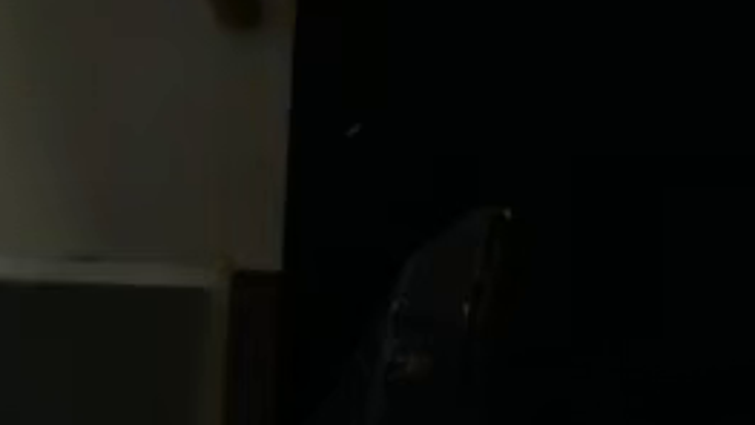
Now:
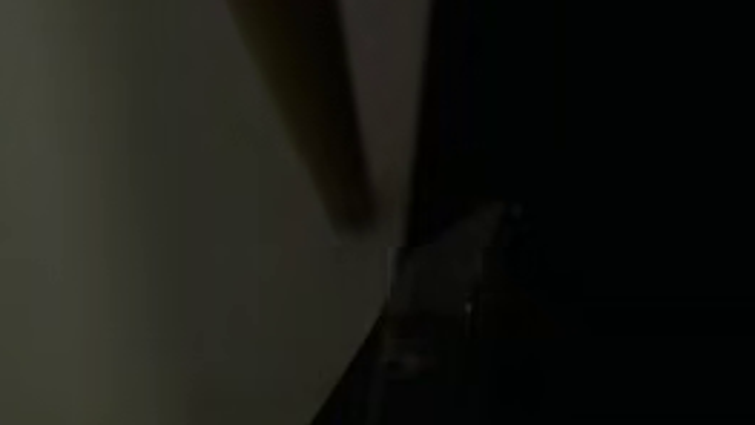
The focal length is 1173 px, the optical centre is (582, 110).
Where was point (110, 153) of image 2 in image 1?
out of view
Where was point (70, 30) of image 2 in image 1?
out of view
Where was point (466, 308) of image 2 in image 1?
on the gripper
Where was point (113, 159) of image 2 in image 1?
out of view
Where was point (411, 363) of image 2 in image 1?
on the gripper
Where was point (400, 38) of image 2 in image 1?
out of view
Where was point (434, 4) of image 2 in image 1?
out of view
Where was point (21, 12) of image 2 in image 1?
out of view
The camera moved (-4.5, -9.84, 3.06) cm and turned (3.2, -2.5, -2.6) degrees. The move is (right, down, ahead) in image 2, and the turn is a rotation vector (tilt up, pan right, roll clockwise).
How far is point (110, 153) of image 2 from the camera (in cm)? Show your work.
In image 1: out of view, so can't triangulate
Estimated depth ≈ 76.5 cm
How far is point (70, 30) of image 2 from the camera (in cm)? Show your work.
In image 1: out of view, so can't triangulate
Estimated depth ≈ 78.6 cm
